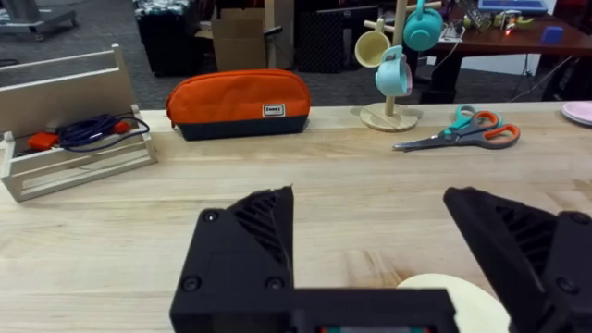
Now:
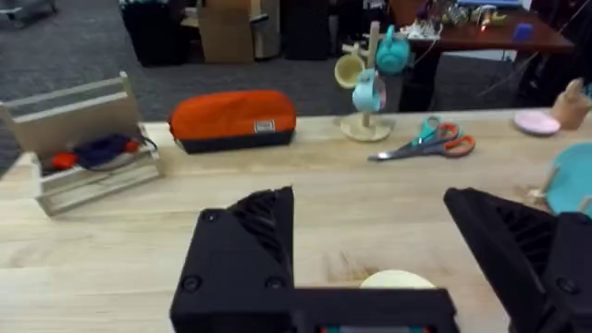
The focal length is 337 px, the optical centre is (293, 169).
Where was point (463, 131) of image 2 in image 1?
[504, 121]
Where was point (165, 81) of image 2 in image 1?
hidden
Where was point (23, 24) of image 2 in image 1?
[43, 37]
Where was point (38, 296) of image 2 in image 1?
out of view
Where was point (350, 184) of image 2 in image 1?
[372, 175]
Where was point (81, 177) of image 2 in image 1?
[60, 159]
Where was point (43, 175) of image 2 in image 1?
[15, 155]
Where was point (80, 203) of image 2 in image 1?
[56, 189]
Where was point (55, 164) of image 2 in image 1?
[32, 144]
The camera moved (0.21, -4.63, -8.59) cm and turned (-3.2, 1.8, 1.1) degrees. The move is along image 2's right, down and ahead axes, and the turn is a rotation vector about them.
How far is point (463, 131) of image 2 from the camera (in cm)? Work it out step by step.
Match in image 1: (504, 121)
Lens distortion: small
With the camera's turn undone = (504, 121) rotated by (3.2, -1.8, -1.1) degrees = (490, 99)
Disparity in y = 99 - 131 = -32 px
Pixels from centre = 99 - 169 = -70 px
Depth = (focal length · move down - pixels from centre · move ahead) / disparity = (337 · (-4.63) - (-70) · (-8.59)) / (-32) = (-1560.31 - 601.3) / (-32) = -2161.61 / (-32) = 67.6 cm
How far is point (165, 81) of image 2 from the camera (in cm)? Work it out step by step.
Match in image 1: hidden, so can't triangulate
Estimated depth ≈ 292.1 cm
